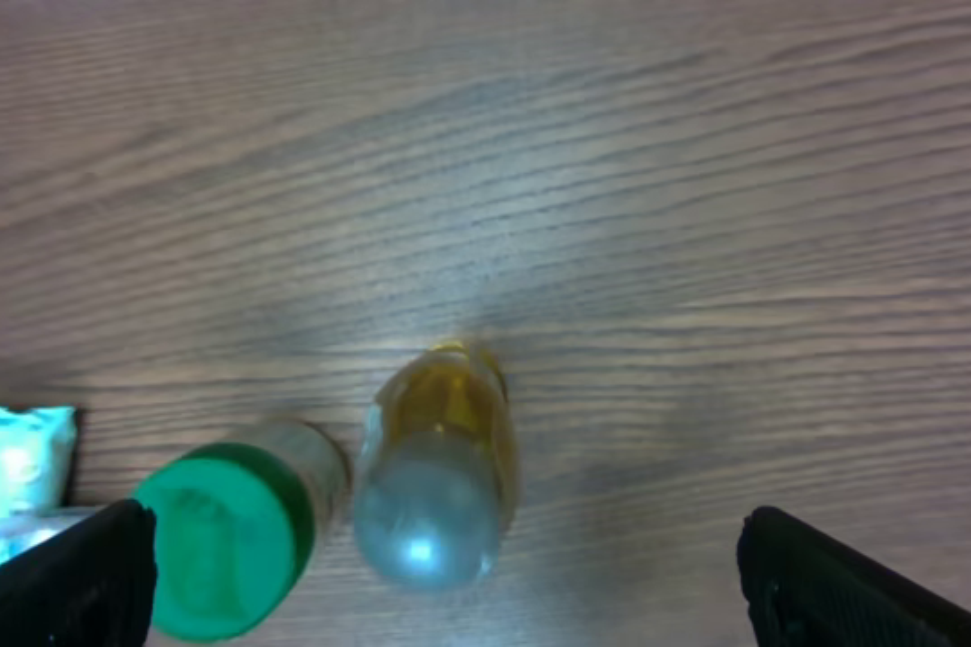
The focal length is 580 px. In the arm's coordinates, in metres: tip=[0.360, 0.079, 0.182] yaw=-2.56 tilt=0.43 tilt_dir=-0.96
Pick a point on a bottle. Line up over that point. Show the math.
Bottle: at (436, 502)
Where the gripper would land: (465, 486)
Error right in the picture ≈ -0.007 m
Error up in the picture ≈ -0.003 m
Picture right, in the arm's axes = (cos(yaw), sin(yaw)) = (cos(-2.56), sin(-2.56)) = (-0.836, -0.549)
Picture up, in the arm's axes = (-sin(yaw), cos(yaw)) = (0.549, -0.836)
Move = error right × picture right + error up × picture up = -0.007 × (-0.836, -0.549) + (-0.003) × (0.549, -0.836) = (0.004, 0.006) m
New position = tip + move = (0.360, 0.079) + (0.004, 0.006) = (0.364, 0.085) m
Distance to move = √(0.004² + 0.006²) = 0.007 m
Lined up to begin with (within 0.02 m)? 0.007 < 0.02, so yes
